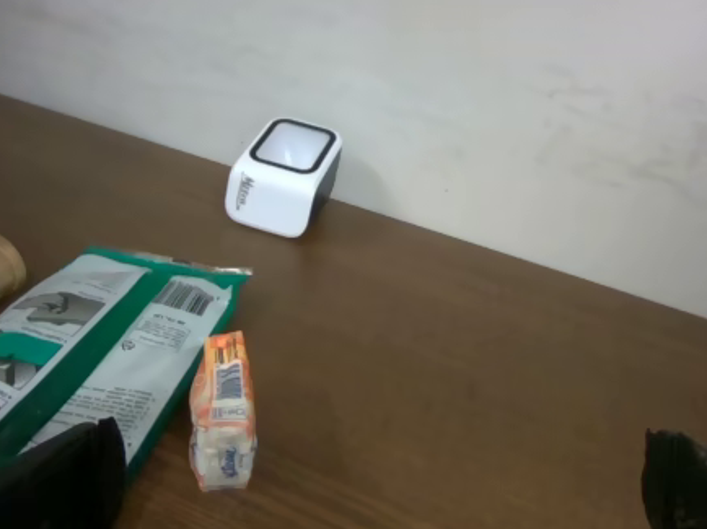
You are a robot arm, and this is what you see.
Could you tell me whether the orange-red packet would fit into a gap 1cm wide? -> Nope
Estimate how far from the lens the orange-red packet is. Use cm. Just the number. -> 26.1
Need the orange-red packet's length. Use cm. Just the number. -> 8.3
